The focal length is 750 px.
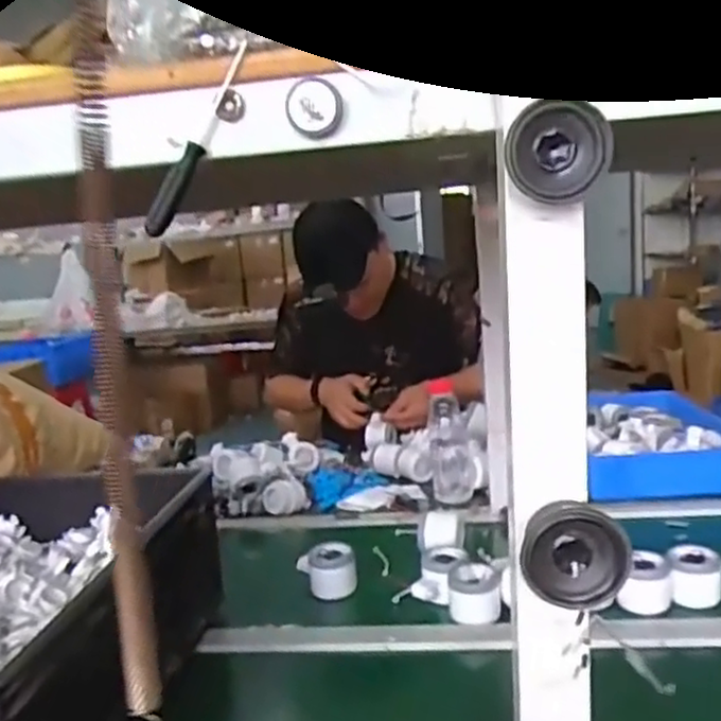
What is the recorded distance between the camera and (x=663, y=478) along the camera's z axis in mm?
1177

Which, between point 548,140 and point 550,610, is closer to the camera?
point 548,140

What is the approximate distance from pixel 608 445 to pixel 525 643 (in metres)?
0.83

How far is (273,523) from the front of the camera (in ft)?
3.93

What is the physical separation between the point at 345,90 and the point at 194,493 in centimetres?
54.3

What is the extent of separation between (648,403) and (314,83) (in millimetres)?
1248

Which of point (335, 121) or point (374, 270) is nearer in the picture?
point (335, 121)

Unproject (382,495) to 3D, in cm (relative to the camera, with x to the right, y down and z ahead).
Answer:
(3.5, 22.0, 122.6)

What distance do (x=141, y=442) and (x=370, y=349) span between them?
20.61 inches

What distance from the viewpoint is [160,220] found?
1.427 ft

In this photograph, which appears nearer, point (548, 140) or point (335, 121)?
point (548, 140)

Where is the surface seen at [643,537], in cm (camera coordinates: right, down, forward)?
(40.0, 25.0, 107.0)

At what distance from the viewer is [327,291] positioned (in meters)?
1.46

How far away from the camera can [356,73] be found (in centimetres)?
42.5

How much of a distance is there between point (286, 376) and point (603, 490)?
82.3cm

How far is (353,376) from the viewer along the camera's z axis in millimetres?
1623

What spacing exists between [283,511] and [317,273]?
0.49 meters

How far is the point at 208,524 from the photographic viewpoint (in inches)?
34.93

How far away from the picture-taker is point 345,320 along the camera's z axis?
160.0 centimetres

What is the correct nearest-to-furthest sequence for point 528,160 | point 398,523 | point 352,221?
point 528,160
point 398,523
point 352,221

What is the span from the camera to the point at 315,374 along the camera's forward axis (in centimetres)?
173.4

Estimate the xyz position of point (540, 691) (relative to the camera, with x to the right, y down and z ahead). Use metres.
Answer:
(0.103, 0.190, 0.434)

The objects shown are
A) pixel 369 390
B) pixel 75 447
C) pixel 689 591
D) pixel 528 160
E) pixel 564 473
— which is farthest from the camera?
pixel 369 390
